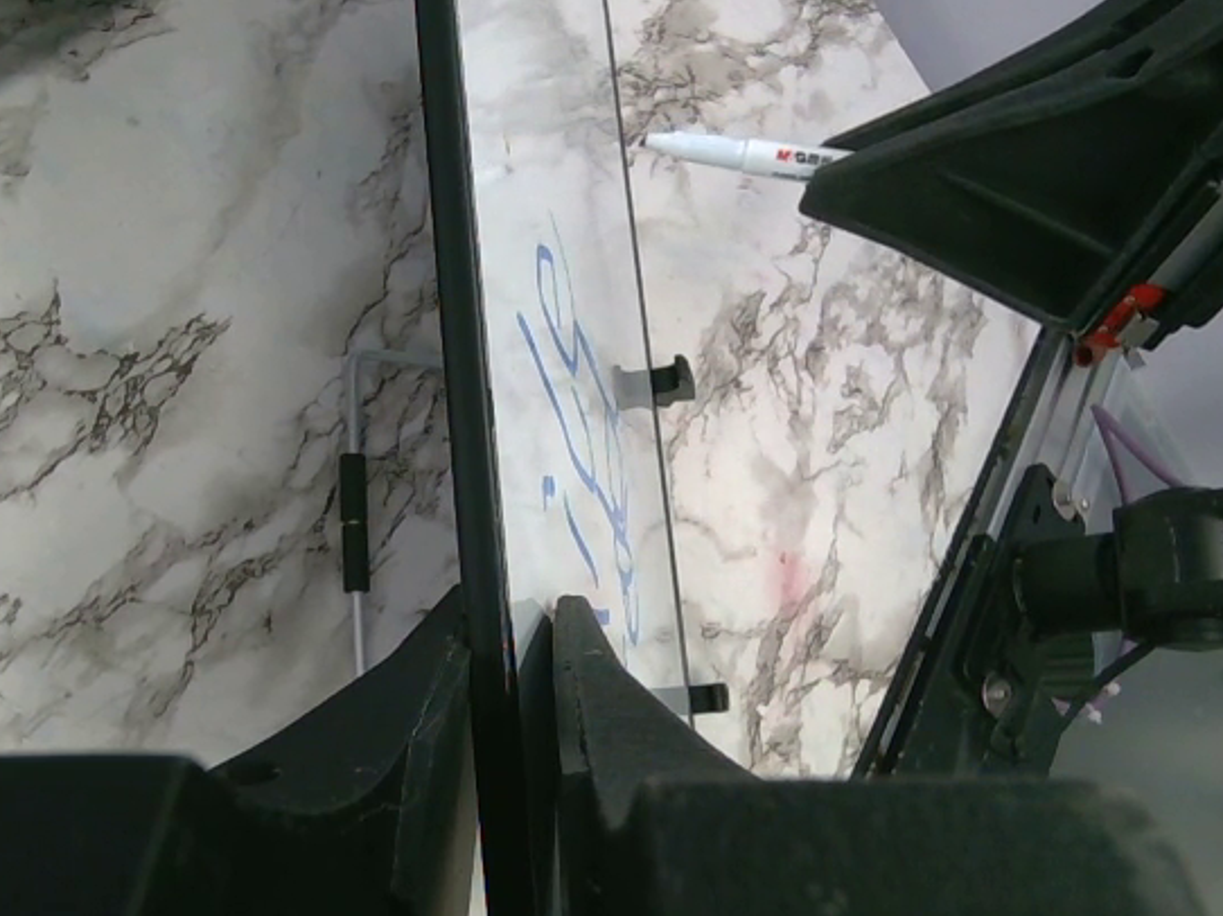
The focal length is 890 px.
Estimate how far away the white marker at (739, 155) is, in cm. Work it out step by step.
Actual span: about 5.1 cm
Endpoints: (645, 145), (822, 165)
Span in pixels = sqrt((822 - 645)^2 + (165 - 145)^2) = 178 px
Distance = focal length * actual span / span in pixels = 890 * 5.1 / 178 = 25.5 cm
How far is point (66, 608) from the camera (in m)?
0.284
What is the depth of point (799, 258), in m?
0.536
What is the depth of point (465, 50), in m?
0.131
